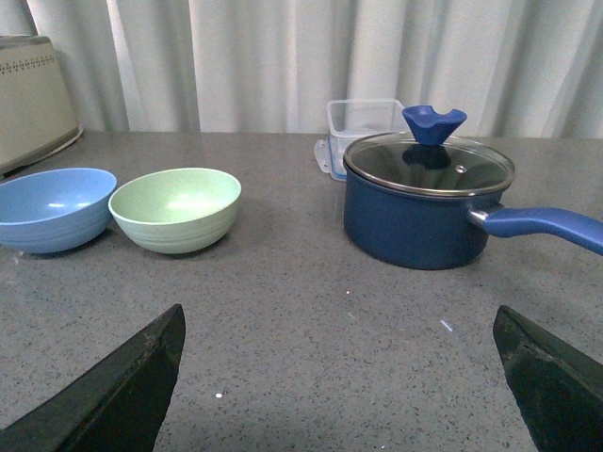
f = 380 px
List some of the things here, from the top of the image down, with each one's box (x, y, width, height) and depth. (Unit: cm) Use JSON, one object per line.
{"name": "clear plastic container", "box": [315, 99, 94, 82], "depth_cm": 74.0}
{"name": "blue pot with lid", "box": [343, 105, 260, 164], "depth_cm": 32.1}
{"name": "blue bowl", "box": [0, 168, 117, 85], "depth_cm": 43.6}
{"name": "green bowl", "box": [108, 168, 133, 85], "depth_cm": 45.1}

